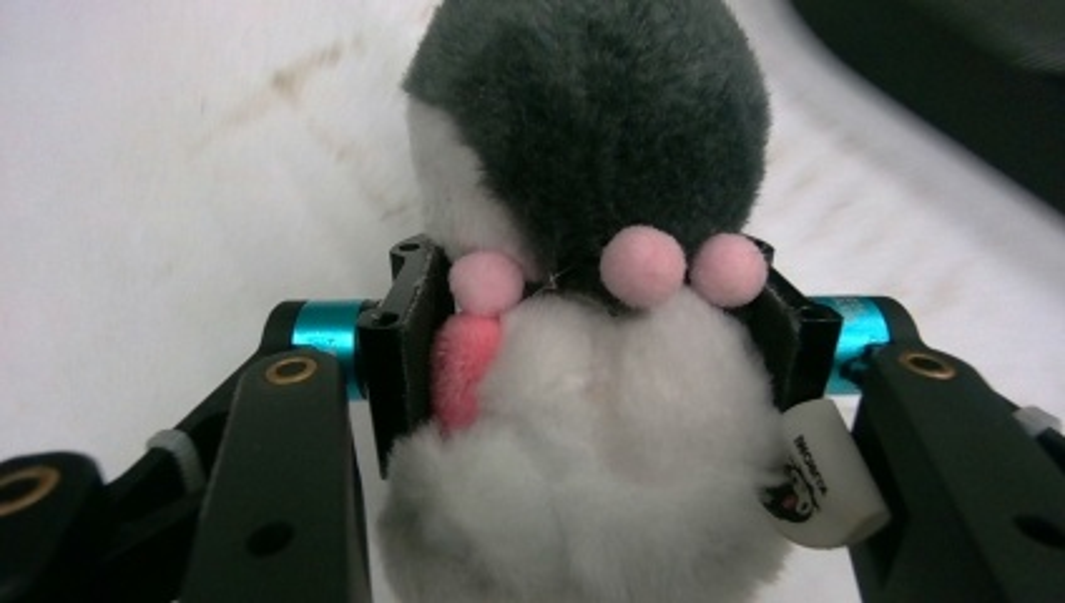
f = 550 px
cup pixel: no cup in view
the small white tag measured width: 1.4 centimeters
